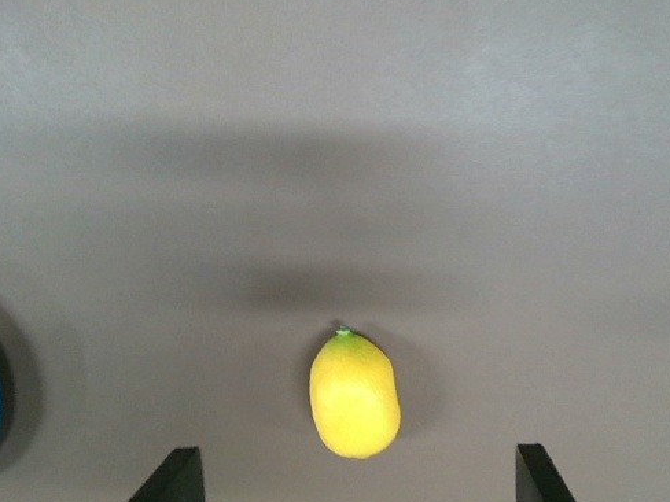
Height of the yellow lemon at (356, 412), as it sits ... 0.059 metres
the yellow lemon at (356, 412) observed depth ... 0.337 metres
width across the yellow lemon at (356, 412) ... 0.053 metres
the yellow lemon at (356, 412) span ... 0.085 metres
